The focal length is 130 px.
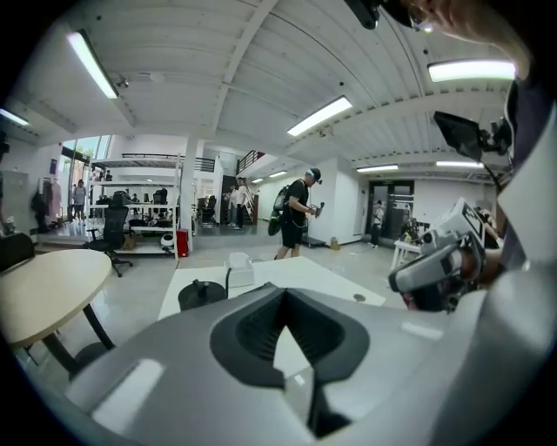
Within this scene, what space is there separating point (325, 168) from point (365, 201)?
2.333 meters

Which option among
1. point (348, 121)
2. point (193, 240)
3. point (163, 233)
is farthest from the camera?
point (193, 240)

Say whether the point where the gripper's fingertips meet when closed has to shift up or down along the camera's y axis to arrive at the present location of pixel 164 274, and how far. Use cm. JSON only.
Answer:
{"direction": "down", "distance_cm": 74.1}

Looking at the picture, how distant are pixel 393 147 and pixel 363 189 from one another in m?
2.304

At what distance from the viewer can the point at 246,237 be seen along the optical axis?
3.465m

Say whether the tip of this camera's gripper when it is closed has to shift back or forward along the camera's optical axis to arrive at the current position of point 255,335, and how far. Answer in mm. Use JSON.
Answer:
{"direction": "back", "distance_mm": 41}

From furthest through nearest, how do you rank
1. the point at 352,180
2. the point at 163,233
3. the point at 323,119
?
the point at 352,180 → the point at 163,233 → the point at 323,119

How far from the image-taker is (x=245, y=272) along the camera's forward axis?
20.51 inches

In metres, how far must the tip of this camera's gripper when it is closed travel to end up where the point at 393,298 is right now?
2.318

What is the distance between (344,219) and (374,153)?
7.224ft

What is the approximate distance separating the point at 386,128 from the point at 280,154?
2.694 meters

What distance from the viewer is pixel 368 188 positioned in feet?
15.862

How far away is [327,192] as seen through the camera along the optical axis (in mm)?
3847

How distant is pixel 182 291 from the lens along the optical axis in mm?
223

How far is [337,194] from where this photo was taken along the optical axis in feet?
12.094

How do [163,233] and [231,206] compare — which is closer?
[163,233]

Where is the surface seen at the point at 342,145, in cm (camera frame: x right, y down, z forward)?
(152.9, -198.7, 288.9)

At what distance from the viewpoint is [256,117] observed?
2.162 meters

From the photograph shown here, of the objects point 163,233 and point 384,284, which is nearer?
point 384,284

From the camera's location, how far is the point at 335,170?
356.8 centimetres

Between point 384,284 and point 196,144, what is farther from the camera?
point 196,144

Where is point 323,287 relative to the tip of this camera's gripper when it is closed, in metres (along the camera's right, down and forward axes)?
(0.179, 0.244, 0.441)

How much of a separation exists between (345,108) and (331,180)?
2.566 meters

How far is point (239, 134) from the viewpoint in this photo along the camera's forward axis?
9.237ft

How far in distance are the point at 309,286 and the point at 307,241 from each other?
3430 millimetres

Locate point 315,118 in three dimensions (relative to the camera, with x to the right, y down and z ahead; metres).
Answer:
(0.487, -1.549, 1.604)

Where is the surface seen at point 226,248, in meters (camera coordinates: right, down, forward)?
(-1.359, 0.630, 3.035)
